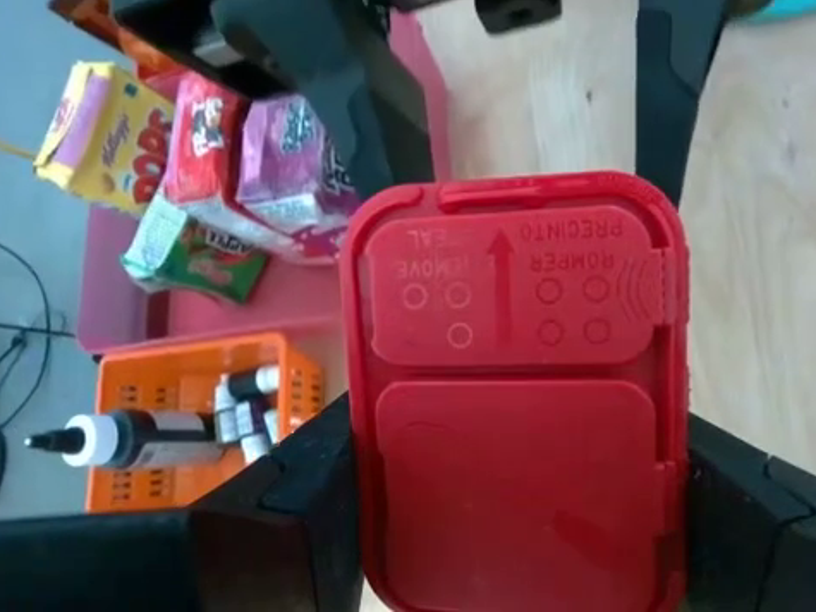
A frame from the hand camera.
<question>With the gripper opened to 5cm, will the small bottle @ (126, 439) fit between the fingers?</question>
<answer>Yes</answer>
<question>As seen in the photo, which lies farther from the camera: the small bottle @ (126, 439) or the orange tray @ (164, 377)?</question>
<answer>The orange tray</answer>
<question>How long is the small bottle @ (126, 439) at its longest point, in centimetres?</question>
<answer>10cm</answer>
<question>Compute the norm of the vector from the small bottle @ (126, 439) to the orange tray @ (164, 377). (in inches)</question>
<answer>3in</answer>
